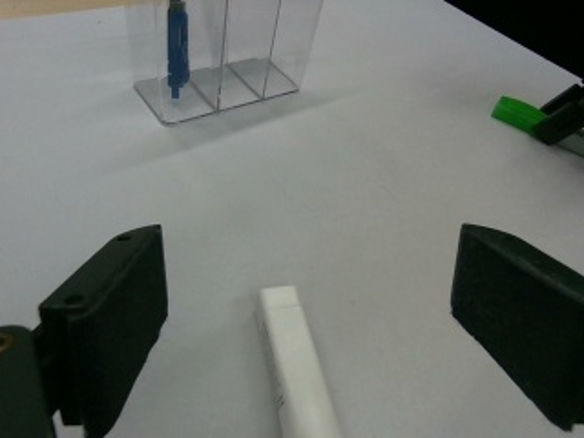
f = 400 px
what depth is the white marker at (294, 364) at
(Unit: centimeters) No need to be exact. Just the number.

17

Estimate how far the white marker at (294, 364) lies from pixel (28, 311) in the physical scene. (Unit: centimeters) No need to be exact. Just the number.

13

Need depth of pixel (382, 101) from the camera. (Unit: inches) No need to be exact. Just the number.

14

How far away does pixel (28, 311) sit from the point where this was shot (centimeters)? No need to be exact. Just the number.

18

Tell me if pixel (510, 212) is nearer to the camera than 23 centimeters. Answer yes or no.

No.

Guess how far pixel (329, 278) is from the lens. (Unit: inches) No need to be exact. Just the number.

9

